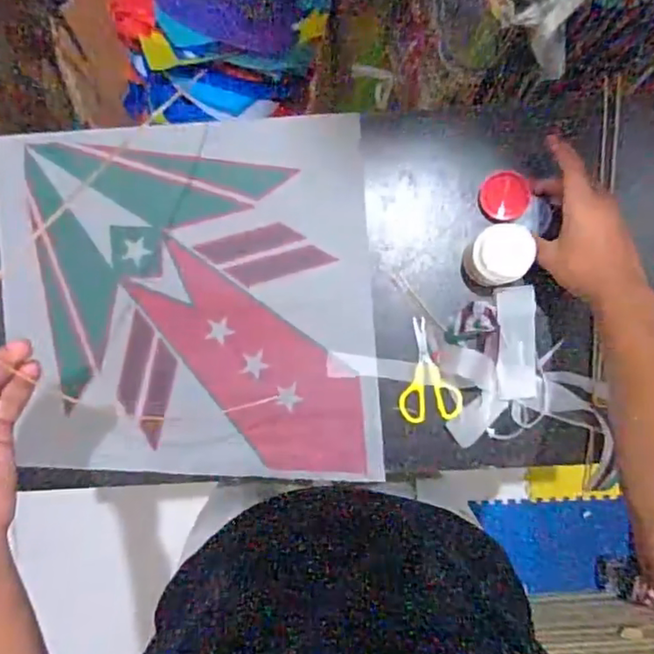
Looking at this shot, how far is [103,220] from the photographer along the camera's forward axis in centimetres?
65.9

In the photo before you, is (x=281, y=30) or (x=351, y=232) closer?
(x=351, y=232)

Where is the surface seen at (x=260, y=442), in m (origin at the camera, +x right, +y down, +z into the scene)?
(-0.074, 0.129, 0.664)

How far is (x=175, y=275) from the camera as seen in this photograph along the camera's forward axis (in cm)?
66.1

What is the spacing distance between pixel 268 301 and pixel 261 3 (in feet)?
2.57

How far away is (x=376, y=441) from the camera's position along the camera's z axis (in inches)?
25.92

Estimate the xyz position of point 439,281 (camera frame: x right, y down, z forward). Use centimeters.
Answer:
(12.3, -5.0, 65.2)

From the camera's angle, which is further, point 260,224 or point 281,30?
point 281,30

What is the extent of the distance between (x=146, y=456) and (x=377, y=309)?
0.30 meters

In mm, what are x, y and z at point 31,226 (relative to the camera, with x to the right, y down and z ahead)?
(-332, -113, 666)

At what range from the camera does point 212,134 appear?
2.162ft

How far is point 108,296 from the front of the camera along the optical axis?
2.179 feet

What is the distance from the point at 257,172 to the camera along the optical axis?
0.67 m

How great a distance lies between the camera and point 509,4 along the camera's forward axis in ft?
2.21

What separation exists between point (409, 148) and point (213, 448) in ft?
1.33

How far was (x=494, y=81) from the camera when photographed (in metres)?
0.74

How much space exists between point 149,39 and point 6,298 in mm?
778

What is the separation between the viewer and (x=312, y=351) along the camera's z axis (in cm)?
65.9

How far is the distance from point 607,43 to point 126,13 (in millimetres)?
949

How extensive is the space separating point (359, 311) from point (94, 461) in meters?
0.34
